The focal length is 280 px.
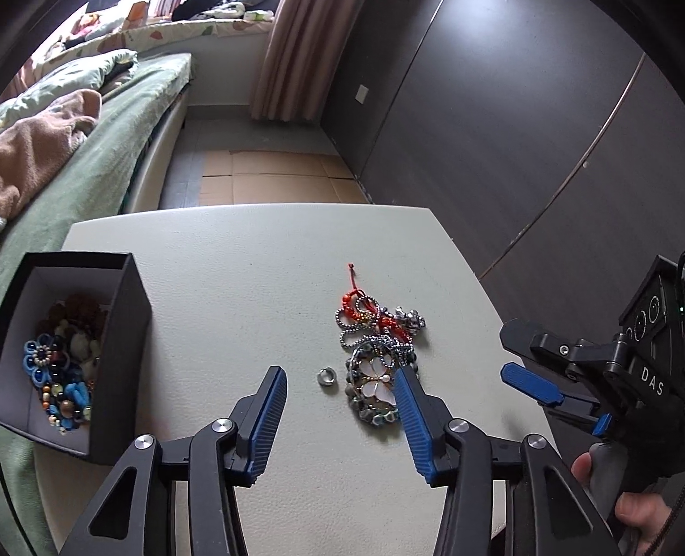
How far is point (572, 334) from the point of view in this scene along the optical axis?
0.43 meters

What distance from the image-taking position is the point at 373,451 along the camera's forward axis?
0.15 metres

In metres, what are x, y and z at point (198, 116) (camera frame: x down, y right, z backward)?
(-0.969, -0.827, -1.249)

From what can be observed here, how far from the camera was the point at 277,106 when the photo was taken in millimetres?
1284

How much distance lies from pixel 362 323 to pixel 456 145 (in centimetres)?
71.2

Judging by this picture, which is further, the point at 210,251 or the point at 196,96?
the point at 196,96

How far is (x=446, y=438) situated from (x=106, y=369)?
14.6cm

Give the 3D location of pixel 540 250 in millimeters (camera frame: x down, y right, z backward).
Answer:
(-73, 442, -501)

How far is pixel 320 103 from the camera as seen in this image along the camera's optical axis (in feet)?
4.60

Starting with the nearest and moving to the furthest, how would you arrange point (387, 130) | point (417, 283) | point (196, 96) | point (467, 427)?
point (467, 427), point (417, 283), point (387, 130), point (196, 96)

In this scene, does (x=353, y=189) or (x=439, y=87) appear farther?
(x=353, y=189)

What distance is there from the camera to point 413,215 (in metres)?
0.33

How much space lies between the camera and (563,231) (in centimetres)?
44.3

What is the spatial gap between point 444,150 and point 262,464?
871mm

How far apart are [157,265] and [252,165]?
1048 mm

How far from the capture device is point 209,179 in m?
0.95

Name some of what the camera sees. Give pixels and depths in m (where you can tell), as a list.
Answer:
- small silver ring (326,378)
- butterfly pendant (375,384): 0.180 m
- black open box (126,348): 0.116 m

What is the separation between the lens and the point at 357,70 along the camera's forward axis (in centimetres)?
110.2
